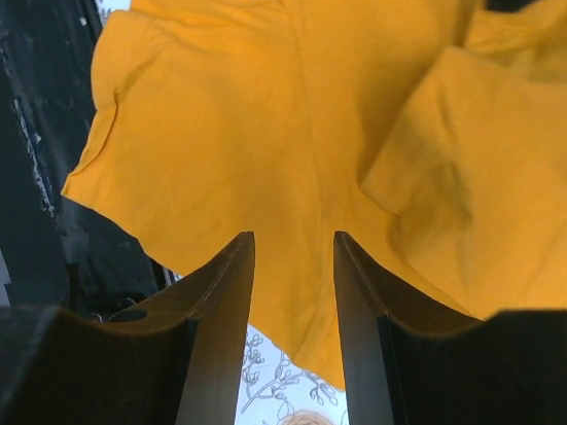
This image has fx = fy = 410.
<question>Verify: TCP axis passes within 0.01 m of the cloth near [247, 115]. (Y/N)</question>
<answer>N</answer>
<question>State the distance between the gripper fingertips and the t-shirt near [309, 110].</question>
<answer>~0.084 m</answer>
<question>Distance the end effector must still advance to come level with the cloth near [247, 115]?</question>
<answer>~0.088 m</answer>
